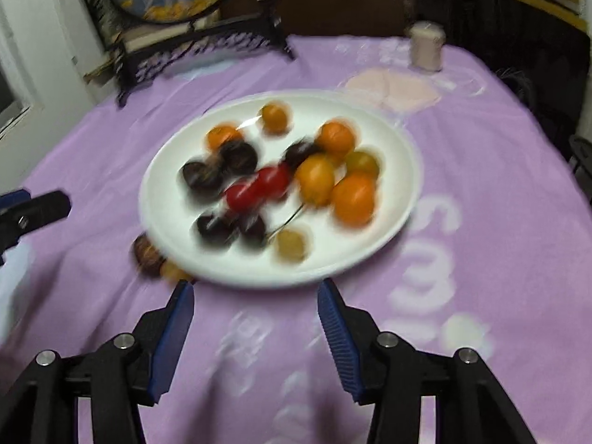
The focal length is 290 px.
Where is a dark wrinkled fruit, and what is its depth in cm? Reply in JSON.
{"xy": [304, 149], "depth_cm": 24.1}
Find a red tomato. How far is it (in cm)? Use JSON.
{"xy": [275, 178], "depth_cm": 23.8}
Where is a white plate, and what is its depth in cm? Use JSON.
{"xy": [169, 212], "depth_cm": 25.6}
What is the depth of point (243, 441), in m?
0.133
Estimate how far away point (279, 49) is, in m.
0.579
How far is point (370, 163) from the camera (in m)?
0.223
